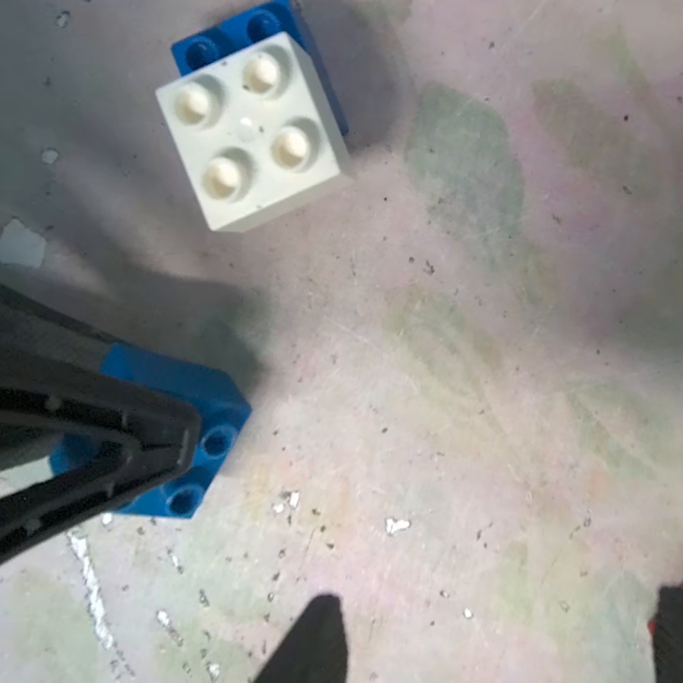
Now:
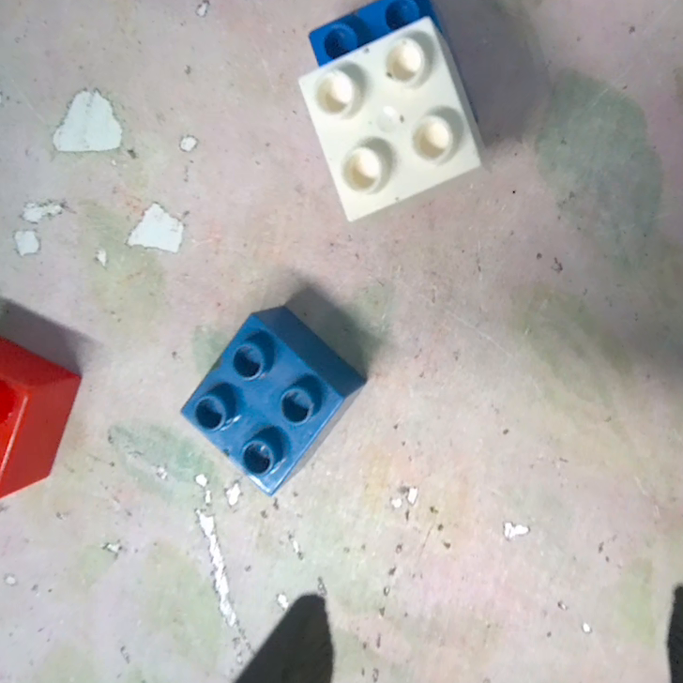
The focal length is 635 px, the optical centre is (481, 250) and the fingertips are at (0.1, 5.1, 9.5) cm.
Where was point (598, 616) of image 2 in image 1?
[478, 601]
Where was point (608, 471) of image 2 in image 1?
[483, 461]
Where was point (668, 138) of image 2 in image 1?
[528, 146]
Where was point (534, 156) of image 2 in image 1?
[403, 164]
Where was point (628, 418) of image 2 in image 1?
[500, 410]
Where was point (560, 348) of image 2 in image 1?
[434, 347]
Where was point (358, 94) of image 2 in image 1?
[216, 105]
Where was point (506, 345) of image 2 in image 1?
[382, 347]
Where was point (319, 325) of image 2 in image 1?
[194, 335]
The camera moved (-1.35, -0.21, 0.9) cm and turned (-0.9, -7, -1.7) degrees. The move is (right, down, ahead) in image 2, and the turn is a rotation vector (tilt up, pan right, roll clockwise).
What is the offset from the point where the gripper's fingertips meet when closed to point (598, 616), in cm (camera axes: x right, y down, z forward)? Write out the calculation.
Same point in image 1: (478, 601)
Lens distortion: small
With the camera's turn undone = (478, 601) rotated by (0.9, 7, 1.7) degrees = (545, 591)
Parallax in x = 545 - 598 = -53 px
Pixels from centre = 545 - 481 = 64 px
Depth = (focal length * move right - pixels from centre * move ahead) / parallax = (635 * (-1.35) - 64 * 0.9) / (-53) = (-857.25 - 57.6) / (-53) = -914.85 / (-53) = 17.3 cm
Right of the camera ~ 3.2 cm
Down from the camera ~ 9.3 cm
Offset = (right, down, depth) - fingertips = (3.2, 9.3, 17.3) - (0.1, 5.1, 9.5) = (3.1, 4.2, 7.8) cm
Between the fingers? no
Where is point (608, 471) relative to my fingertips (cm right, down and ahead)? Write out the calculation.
Same point in image 1: (483, 461)
Lens distortion: small
With the camera's turn undone = (483, 461) rotated by (0.9, 7, 1.7) degrees = (555, 453)
Parallax in x = 555 - 608 = -53 px
Pixels from centre = 555 - 481 = 74 px
Depth = (focal length * move right - pixels from centre * move ahead) / parallax = (635 * (-1.35) - 74 * 0.9) / (-53) = (-857.25 - 66.6) / (-53) = -923.85 / (-53) = 17.4 cm
Right of the camera ~ 3.5 cm
Down from the camera ~ 5.6 cm
Offset = (right, down, depth) - fingertips = (3.5, 5.6, 17.4) - (0.1, 5.1, 9.5) = (3.4, 0.5, 7.9) cm
Between the fingers? no
